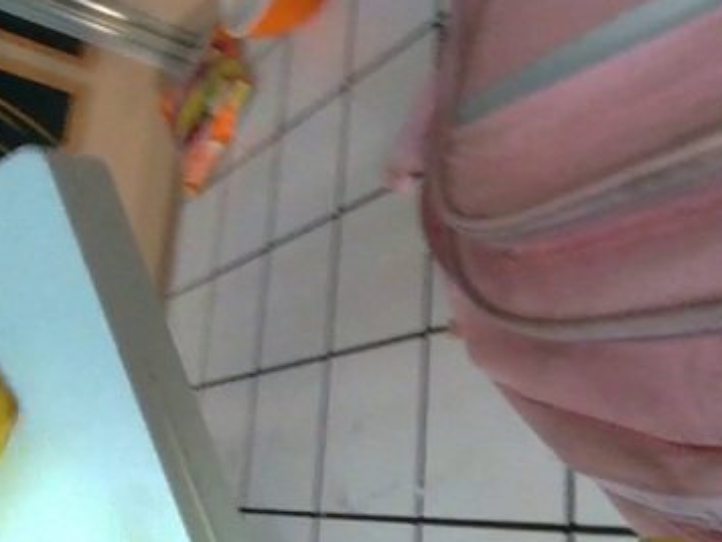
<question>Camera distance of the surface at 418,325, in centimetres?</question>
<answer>45 centimetres</answer>
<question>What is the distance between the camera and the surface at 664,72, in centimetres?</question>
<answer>25 centimetres</answer>
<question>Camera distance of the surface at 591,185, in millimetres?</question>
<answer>252 millimetres</answer>
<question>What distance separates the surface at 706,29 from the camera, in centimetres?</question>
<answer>24 centimetres</answer>
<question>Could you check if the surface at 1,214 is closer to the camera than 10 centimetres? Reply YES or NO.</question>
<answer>NO</answer>
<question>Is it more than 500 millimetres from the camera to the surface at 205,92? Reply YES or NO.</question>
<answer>YES</answer>
